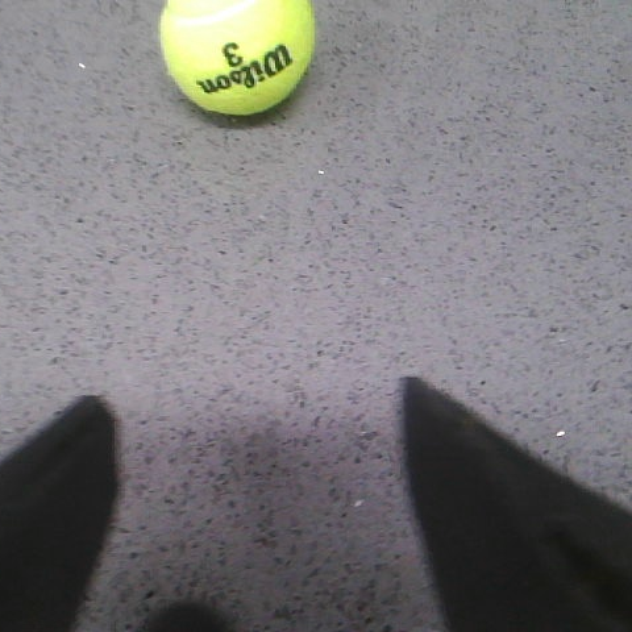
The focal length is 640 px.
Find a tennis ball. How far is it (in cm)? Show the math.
Position in the image: (237, 55)
Edges: (165, 57), (311, 57)
Size in the image = 311 − 165 = 146 px
Actual size ≈ 6.3 cm
Depth = focal length × actual size ÷ size in the image = 640 × 6.3 ÷ 146 = 27.6 cm
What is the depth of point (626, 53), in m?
0.325
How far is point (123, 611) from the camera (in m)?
0.212
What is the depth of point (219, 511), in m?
0.226
